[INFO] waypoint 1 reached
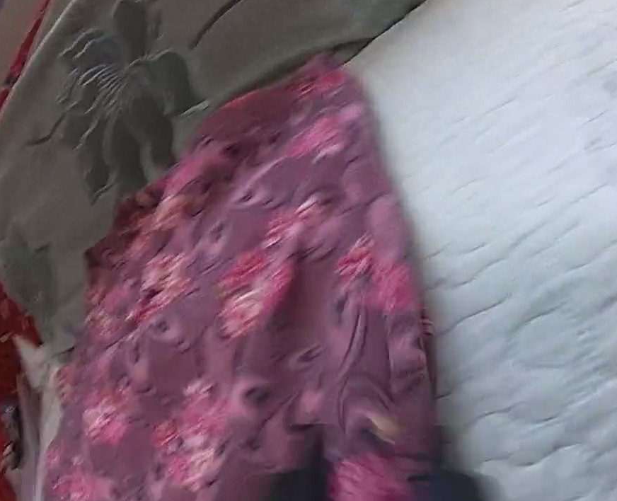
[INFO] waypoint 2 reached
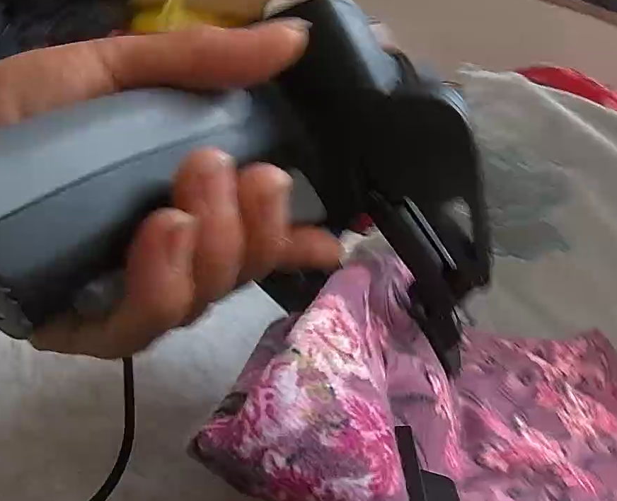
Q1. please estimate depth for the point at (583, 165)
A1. 29 centimetres.

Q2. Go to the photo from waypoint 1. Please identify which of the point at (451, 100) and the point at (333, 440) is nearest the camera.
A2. The point at (333, 440).

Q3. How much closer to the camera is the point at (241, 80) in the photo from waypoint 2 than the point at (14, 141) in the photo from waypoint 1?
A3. 22 centimetres.

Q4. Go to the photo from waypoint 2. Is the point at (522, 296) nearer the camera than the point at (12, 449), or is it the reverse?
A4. The point at (12, 449).

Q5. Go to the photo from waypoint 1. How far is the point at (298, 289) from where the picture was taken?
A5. 16 centimetres.

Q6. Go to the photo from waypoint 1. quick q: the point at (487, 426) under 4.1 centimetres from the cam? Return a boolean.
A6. False

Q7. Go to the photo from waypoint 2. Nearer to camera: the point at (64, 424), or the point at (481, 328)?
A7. The point at (64, 424).

